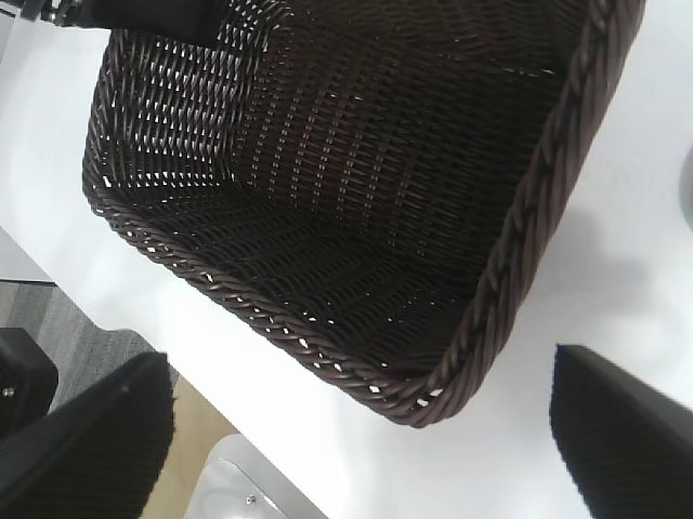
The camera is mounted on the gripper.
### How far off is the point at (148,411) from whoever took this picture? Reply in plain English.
About 111 millimetres from the camera.

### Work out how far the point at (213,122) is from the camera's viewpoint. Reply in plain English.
Depth: 377 millimetres.

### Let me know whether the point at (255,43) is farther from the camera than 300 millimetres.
Yes

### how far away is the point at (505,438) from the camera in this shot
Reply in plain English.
Approximately 283 millimetres.

